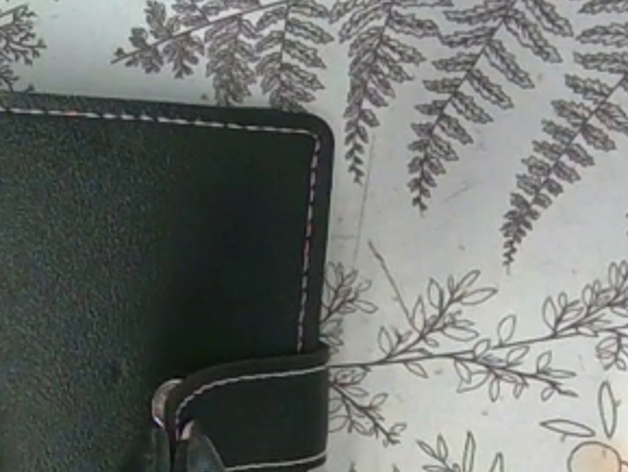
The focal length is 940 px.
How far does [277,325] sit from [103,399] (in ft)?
0.107

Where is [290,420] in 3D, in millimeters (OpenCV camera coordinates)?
(-4, 32, 162)

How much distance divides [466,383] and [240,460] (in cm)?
4.5

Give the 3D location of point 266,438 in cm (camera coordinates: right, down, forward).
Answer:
(-0.8, 3.5, 16.1)

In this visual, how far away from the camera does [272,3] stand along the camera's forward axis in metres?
0.179

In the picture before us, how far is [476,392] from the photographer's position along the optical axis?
0.175m

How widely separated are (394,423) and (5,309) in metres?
0.075

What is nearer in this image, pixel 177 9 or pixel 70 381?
pixel 70 381

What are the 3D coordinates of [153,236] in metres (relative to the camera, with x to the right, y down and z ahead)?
(-0.027, 0.000, 0.158)

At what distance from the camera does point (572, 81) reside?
171 mm

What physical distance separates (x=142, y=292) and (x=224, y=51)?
0.051 m

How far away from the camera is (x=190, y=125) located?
15.9cm

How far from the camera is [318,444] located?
0.166 meters

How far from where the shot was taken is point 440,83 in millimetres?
174

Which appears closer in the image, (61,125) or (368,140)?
(61,125)

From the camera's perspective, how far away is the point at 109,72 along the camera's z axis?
0.185m

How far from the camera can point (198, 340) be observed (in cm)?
16.0

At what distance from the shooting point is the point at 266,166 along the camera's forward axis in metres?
0.161

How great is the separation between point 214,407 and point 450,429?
0.154 ft

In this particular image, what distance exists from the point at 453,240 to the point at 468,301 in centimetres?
1.1
